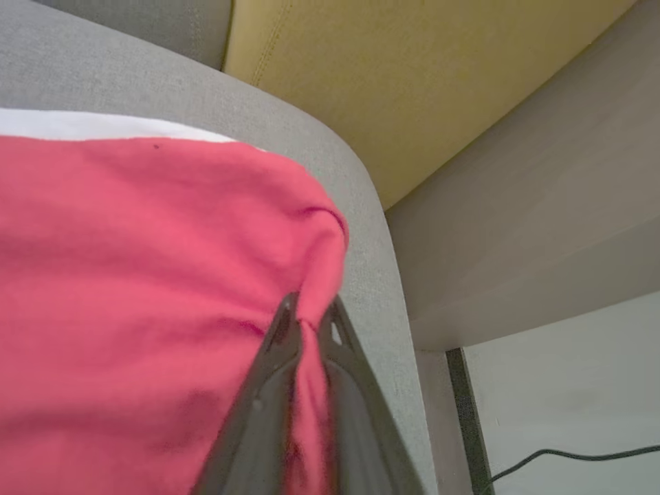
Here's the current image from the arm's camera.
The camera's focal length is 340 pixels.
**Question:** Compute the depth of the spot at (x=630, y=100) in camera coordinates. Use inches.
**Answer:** 13.7 inches

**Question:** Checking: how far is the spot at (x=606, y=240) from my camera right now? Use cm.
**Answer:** 35.3 centimeters

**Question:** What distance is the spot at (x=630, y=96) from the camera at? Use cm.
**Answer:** 34.9 centimeters

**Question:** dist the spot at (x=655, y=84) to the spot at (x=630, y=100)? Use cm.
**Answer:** 2.1 centimeters

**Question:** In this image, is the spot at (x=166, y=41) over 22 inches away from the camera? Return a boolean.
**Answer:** False

